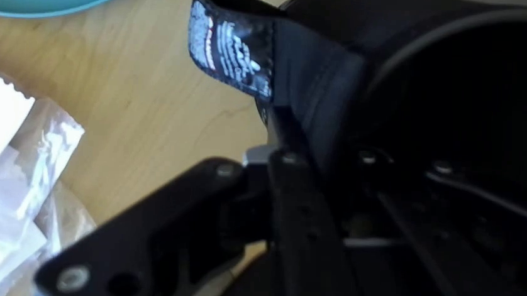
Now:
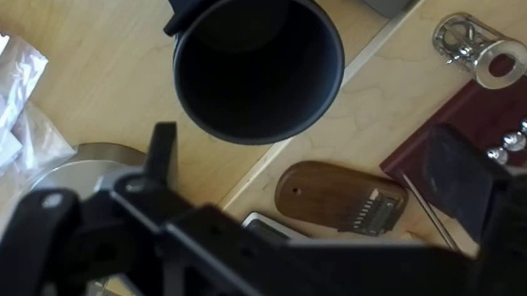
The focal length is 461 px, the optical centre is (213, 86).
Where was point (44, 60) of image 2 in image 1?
[79, 130]
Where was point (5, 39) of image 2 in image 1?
[29, 101]
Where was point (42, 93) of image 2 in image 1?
[76, 172]
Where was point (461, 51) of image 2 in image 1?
out of view
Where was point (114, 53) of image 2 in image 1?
[171, 118]
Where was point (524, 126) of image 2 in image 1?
out of view
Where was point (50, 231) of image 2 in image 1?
on the gripper
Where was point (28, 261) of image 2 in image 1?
on the gripper
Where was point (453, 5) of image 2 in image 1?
out of view
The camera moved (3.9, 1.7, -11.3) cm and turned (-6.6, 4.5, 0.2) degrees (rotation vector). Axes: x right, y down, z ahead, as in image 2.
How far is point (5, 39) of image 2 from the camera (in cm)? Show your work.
Same point in image 1: (29, 101)
Lens distortion: small
Without the rotation = (29, 101) rotated by (6.6, -4.5, -0.2) degrees = (-15, 48)
Shift in x = -15 - 5 = -20 px
Pixels from centre = -15 - 213 = -228 px
Depth = (focal length * move right - pixels from centre * move ahead) / shift = (461 * 3.9 - (-228) * (-11.3)) / (-20) = (1797.9 - 2576.4) / (-20) = -778.5 / (-20) = 38.9 cm
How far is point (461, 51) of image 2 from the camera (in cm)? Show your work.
Same point in image 1: out of view, so can't triangulate
Depth by eye ≈ 42.0 cm
